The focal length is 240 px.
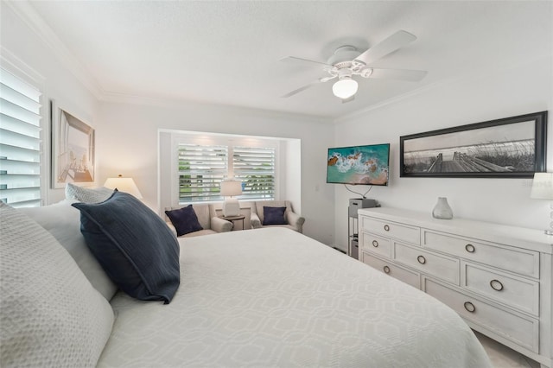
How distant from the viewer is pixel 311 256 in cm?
160

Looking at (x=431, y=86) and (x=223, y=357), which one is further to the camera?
(x=431, y=86)

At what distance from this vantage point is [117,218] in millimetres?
1026

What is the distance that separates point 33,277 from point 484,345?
2945 millimetres

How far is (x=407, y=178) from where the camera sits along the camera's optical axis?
3209 mm

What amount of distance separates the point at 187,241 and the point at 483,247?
246 centimetres

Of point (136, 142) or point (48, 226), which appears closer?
point (48, 226)

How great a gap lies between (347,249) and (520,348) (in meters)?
2.45

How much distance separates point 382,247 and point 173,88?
320cm

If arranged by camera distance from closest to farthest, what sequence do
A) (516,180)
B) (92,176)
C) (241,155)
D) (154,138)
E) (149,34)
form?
(149,34) < (516,180) < (92,176) < (154,138) < (241,155)

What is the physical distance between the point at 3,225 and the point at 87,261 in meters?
0.42

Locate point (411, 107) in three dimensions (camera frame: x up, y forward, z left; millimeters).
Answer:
(1010, 3143, -1786)

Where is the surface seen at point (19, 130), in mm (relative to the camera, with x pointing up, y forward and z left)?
(343, 1512, 1633)

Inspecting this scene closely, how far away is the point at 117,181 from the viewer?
9.37ft

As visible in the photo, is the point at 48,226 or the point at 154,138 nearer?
the point at 48,226

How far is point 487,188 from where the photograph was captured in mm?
2400

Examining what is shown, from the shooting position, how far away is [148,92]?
303 cm

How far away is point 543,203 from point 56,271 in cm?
321

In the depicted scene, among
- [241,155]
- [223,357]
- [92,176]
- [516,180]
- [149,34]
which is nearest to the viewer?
[223,357]

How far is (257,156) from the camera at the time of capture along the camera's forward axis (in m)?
4.70

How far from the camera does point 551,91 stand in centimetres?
202

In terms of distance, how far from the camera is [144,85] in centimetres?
283

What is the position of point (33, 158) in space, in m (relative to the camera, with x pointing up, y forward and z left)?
(0.18, 1.66, 1.70)
